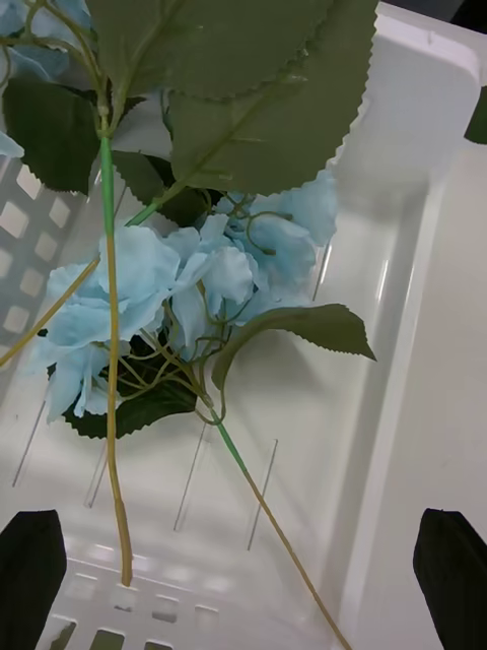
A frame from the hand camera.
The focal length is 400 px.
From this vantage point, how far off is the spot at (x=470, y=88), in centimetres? 22.5 cm
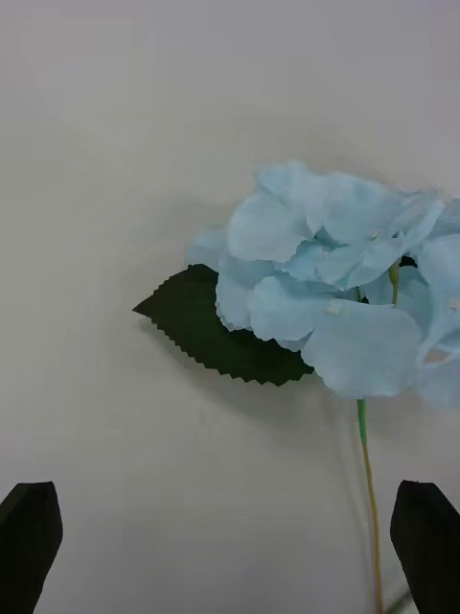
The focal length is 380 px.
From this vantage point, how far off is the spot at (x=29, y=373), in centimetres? 19.1 cm
